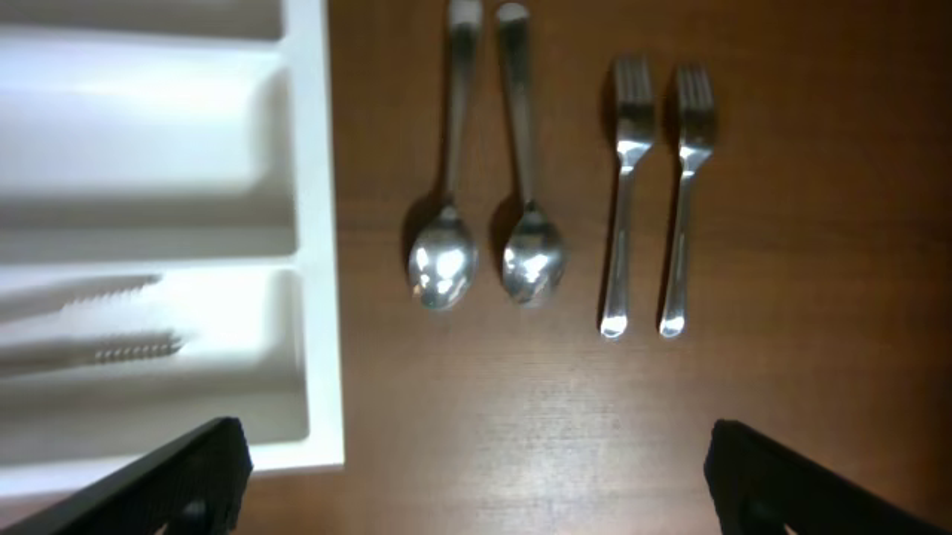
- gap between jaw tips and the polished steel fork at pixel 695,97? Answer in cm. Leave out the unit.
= 30.7
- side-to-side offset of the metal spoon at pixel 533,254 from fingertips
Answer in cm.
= right: 3.8
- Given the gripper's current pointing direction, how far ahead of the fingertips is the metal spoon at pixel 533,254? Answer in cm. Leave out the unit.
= 21.2
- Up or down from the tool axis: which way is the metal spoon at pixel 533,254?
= down
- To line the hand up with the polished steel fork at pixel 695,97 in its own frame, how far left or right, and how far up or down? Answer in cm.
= right: 14.7; up: 4.1
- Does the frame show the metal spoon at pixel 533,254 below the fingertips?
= no
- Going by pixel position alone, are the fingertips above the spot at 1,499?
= yes
